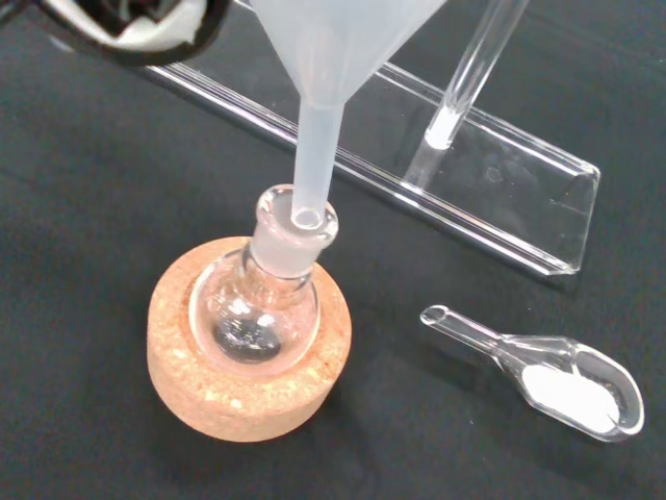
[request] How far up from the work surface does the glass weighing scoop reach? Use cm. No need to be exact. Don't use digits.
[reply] three centimetres
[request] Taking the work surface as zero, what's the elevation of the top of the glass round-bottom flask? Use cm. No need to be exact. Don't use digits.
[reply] nine centimetres
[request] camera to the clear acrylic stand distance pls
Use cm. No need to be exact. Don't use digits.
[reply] thirty-seven centimetres
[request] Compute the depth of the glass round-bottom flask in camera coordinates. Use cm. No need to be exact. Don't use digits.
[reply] twenty-three centimetres
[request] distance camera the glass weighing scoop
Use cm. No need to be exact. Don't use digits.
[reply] twenty-eight centimetres
